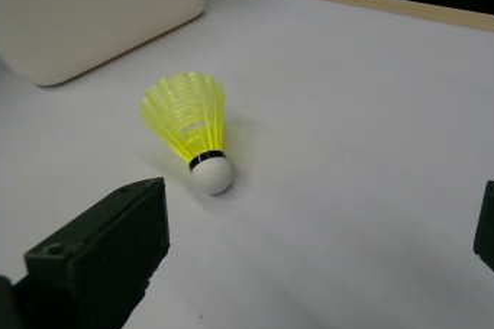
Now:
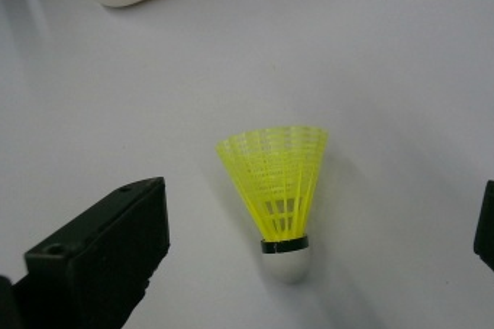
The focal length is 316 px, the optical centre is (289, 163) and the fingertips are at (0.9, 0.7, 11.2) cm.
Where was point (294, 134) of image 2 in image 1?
[193, 78]
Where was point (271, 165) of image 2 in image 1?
[180, 100]
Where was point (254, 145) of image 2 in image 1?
[164, 91]
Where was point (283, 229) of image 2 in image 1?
[201, 147]
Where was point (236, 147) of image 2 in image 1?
[152, 97]
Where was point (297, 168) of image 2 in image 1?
[201, 101]
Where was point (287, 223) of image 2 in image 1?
[203, 141]
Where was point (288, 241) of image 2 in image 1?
[206, 153]
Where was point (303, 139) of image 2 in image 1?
[200, 82]
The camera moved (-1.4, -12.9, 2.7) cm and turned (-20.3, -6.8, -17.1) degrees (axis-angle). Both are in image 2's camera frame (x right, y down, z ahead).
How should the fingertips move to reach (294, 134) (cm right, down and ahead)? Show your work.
In image 1: (193, 78)
Lens distortion: small
Corrected for the turn = (193, 78) rotated by (20.3, 6.8, 17.1) degrees = (270, -80)
Disparity in y = -80 - 134 = -214 px
Pixels from centre = -80 - 163 = -243 px
Depth = (focal length * move down - pixels from centre * move ahead) / disparity = (316 * (-12.9) - (-243) * 2.7) / (-214) = (-4076.4 - (-656.1)) / (-214) = -3420.3 / (-214) = 16.0 cm
Right of the camera = (x - centre x) * depth / focal length = (294 - 289) * 16.0 / 316 = 0.3 cm
Down from the camera = (y - centre y) * depth / focal length = (134 - 163) * 16.0 / 316 = -1.5 cm
From the fingertips = (right, down, depth) - fingertips = (0.3, -1.5, 16.0) - (0.9, 0.7, 11.2) = (-0.6, -2.2, 4.8) cm
Would closing now pinch that exact spot? no
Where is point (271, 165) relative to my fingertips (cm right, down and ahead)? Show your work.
In image 1: (180, 100)
Lens distortion: small
Corrected for the turn = (180, 100) rotated by (20.3, 6.8, 17.1) degrees = (250, -55)
Disparity in y = -55 - 165 = -220 px
Pixels from centre = -55 - 163 = -218 px
Depth = (focal length * move down - pixels from centre * move ahead) / disparity = (316 * (-12.9) - (-218) * 2.7) / (-220) = (-4076.4 - (-588.6)) / (-220) = -3487.8 / (-220) = 15.9 cm
Right of the camera = (x - centre x) * depth / focal length = (271 - 289) * 15.9 / 316 = -0.9 cm
Down from the camera = (y - centre y) * depth / focal length = (165 - 163) * 15.9 / 316 = 0.1 cm
From the fingertips = (right, down, depth) - fingertips = (-0.9, 0.1, 15.9) - (0.9, 0.7, 11.2) = (-1.8, -0.6, 4.7) cm
Would closing now pinch that exact spot? no
